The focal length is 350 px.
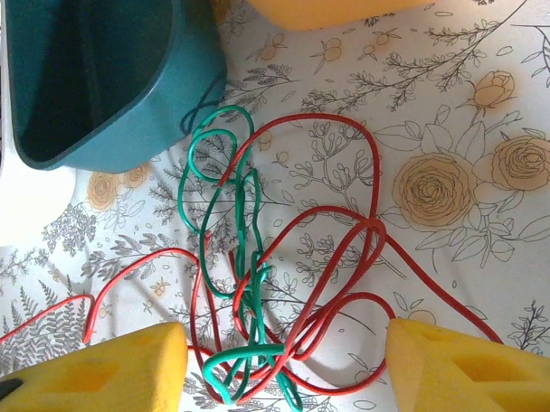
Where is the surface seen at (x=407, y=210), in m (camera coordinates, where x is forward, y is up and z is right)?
(0.181, -0.003, 0.069)

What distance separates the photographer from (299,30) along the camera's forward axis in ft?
0.728

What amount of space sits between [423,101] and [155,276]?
0.211m

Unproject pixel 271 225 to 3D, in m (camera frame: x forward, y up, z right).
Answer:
(0.218, -0.012, -0.002)

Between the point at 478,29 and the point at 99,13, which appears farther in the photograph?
the point at 99,13

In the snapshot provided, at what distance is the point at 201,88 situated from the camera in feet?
0.758

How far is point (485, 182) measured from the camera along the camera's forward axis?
165 mm

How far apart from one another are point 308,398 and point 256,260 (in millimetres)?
81

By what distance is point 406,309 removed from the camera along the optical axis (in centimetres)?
17.4

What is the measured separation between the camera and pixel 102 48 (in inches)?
12.82

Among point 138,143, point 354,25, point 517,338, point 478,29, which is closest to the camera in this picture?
point 517,338

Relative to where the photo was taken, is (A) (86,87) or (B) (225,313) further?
(A) (86,87)

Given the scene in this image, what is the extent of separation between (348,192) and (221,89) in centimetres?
12.0

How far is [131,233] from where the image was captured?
0.912 feet

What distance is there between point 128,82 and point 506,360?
0.318m

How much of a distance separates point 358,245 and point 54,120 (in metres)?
0.253

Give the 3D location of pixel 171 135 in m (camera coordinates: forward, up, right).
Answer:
(0.247, 0.049, -0.072)

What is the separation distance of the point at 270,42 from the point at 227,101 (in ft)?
0.165

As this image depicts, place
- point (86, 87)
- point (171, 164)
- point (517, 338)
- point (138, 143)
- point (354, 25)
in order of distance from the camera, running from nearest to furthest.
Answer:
point (517, 338)
point (354, 25)
point (138, 143)
point (171, 164)
point (86, 87)

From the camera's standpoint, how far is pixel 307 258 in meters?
0.204

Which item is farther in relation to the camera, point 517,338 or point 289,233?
point 289,233

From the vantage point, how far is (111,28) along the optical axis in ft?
1.064

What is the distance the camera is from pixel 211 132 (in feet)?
0.807
